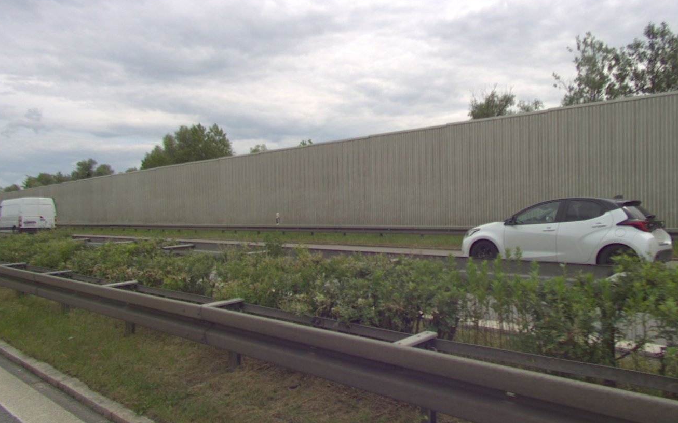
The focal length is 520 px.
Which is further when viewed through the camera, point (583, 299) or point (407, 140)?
point (407, 140)

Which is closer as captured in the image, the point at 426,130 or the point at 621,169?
the point at 621,169

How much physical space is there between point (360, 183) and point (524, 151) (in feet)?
25.3

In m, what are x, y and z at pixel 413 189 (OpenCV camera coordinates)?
(3.04, -0.87, 20.86)

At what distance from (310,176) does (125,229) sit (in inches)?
774

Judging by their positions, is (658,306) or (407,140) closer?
(658,306)

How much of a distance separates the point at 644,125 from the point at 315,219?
48.2 feet

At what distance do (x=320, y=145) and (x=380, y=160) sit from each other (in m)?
3.82

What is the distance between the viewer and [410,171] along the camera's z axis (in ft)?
68.7

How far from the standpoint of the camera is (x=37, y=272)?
8.65m

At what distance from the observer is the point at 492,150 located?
60.0 feet

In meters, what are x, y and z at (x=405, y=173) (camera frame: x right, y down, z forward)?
(2.74, -1.53, 21.10)

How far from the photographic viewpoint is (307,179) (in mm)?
25386

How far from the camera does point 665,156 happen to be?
567 inches

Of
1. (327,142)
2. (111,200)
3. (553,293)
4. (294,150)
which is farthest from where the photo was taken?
(111,200)

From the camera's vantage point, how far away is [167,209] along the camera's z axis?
3571 cm

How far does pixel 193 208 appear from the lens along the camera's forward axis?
33.2 m

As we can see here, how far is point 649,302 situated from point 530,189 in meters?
15.3

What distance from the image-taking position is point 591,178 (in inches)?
626

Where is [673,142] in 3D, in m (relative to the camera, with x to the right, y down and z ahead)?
(9.55, -1.91, 14.27)

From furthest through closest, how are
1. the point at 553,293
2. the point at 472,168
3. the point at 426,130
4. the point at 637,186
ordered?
the point at 426,130 > the point at 472,168 > the point at 637,186 > the point at 553,293

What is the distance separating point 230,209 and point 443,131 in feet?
49.1

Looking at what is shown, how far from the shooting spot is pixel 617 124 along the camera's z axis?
1532 cm
